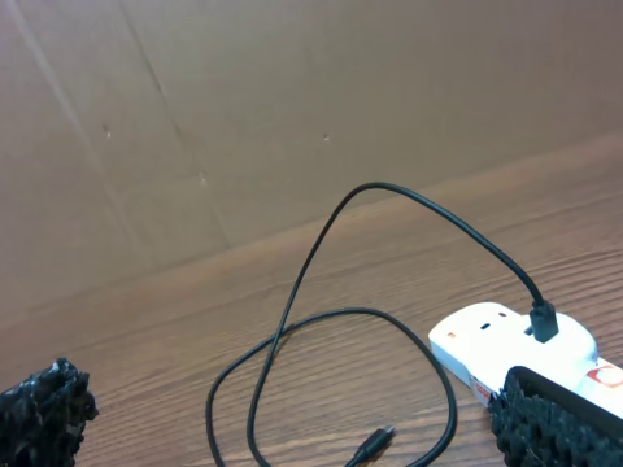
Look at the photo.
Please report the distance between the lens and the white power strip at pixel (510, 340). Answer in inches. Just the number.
10.3
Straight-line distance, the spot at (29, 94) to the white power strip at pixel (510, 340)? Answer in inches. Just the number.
25.5
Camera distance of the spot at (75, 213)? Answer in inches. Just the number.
25.0
